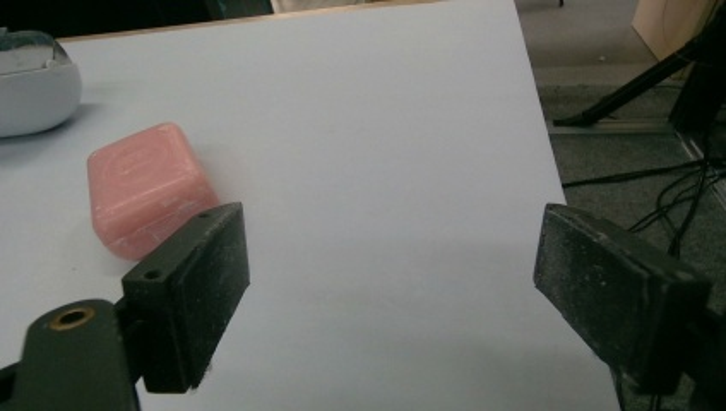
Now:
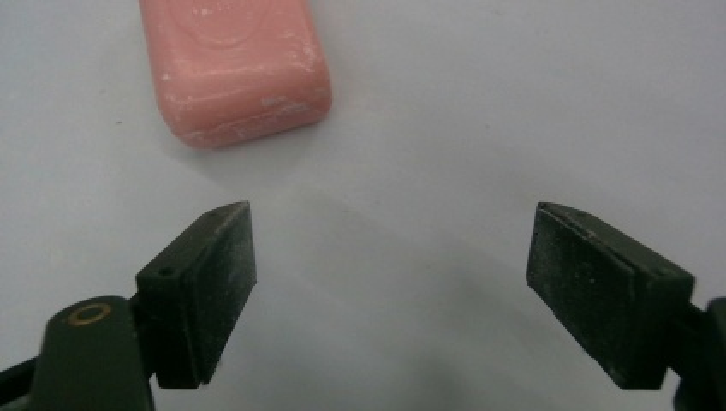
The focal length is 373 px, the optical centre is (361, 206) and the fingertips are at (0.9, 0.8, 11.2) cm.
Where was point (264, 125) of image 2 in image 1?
[170, 225]
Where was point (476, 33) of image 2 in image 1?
[319, 146]
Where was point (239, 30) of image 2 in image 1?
[147, 173]
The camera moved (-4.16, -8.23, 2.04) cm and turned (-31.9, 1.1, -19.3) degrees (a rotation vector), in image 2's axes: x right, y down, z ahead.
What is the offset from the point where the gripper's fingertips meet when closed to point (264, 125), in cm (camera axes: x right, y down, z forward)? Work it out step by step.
Same point in image 1: (170, 225)
Lens distortion: small
With the camera's turn undone = (170, 225) rotated by (31.9, -1.1, 19.3) degrees = (167, -84)
Disparity in y = -84 - 125 = -209 px
Pixels from centre = -84 - 206 = -290 px
Depth = (focal length * move down - pixels from centre * move ahead) / disparity = (373 * (-8.23) - (-290) * 2.04) / (-209) = (-3069.79 - (-591.6)) / (-209) = -2478.19 / (-209) = 11.9 cm
Right of the camera = (x - centre x) * depth / focal length = (264 - 361) * 11.9 / 373 = -3.1 cm
Down from the camera = (y - centre y) * depth / focal length = (125 - 206) * 11.9 / 373 = -2.6 cm
From the fingertips = (right, down, depth) - fingertips = (-3.1, -2.6, 11.9) - (0.9, 0.8, 11.2) = (-4.0, -3.4, 0.7) cm
Between the fingers? no
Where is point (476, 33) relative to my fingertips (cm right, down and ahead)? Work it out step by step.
Same point in image 1: (319, 146)
Lens distortion: small
With the camera's turn undone = (319, 146) rotated by (31.9, -1.1, 19.3) degrees = (370, -132)
Disparity in y = -132 - 33 = -165 px
Pixels from centre = -132 - 206 = -338 px
Depth = (focal length * move down - pixels from centre * move ahead) / disparity = (373 * (-8.23) - (-338) * 2.04) / (-165) = (-3069.79 - (-689.52)) / (-165) = -2380.27 / (-165) = 14.4 cm
Right of the camera = (x - centre x) * depth / focal length = (476 - 361) * 14.4 / 373 = 4.4 cm
Down from the camera = (y - centre y) * depth / focal length = (33 - 206) * 14.4 / 373 = -6.7 cm
From the fingertips = (right, down, depth) - fingertips = (4.4, -6.7, 14.4) - (0.9, 0.8, 11.2) = (3.5, -7.5, 3.2) cm
Between the fingers? no
